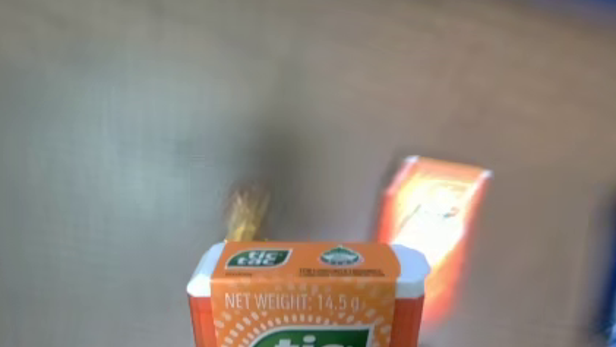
the point at [420, 69] to the point at [227, 157] dist (cm): 8.6
estimated depth of the point at [571, 293] (cm): 21.0
the point at [78, 43] camera depth (cm): 18.2
the point at [227, 157] z distance from camera (cm): 19.0
the point at [22, 24] depth estimate (cm): 18.0
the point at [130, 283] range from camera (cm): 18.7
the point at [432, 322] camera range (cm): 20.4
